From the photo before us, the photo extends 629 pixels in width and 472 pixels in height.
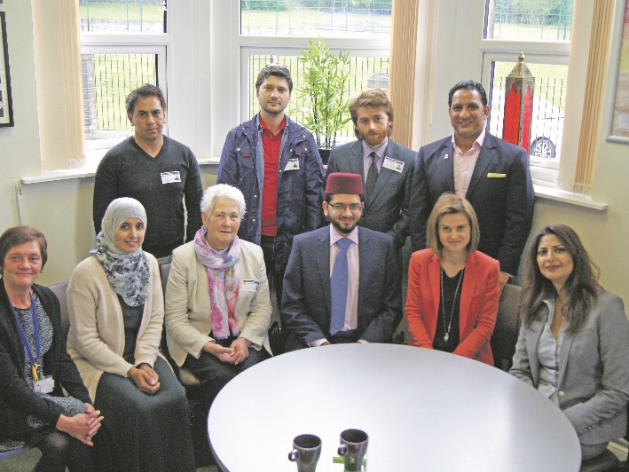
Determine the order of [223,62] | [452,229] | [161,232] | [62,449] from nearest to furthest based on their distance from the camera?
[62,449] < [452,229] < [161,232] < [223,62]

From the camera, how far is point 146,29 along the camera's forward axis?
452 cm

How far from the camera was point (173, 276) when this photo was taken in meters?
3.46

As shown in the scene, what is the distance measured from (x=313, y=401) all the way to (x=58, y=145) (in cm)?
247

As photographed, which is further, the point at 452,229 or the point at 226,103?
the point at 226,103

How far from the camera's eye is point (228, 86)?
4.75 metres

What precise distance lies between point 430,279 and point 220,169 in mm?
1492

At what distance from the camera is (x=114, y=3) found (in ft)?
14.5

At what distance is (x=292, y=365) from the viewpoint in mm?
2741

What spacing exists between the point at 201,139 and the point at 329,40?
1.08 metres

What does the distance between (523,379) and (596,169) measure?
4.06 feet

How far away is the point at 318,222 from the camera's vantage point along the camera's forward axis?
13.5 ft

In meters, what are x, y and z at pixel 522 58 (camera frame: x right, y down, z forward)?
(1.18, -1.01, 4.05)

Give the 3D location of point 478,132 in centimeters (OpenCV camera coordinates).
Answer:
(87, -55, 375)

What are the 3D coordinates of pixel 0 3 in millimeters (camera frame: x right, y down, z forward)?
(-1619, -1196, 3606)

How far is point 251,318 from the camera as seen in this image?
11.6 feet

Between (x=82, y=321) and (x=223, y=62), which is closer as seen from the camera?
(x=82, y=321)

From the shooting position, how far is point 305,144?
411 centimetres

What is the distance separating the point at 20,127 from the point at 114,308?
1.29 meters

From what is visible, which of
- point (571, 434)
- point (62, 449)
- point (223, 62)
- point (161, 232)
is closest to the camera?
point (571, 434)

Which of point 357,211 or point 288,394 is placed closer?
point 288,394

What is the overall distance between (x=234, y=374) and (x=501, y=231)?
159 cm

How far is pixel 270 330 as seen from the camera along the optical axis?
366cm
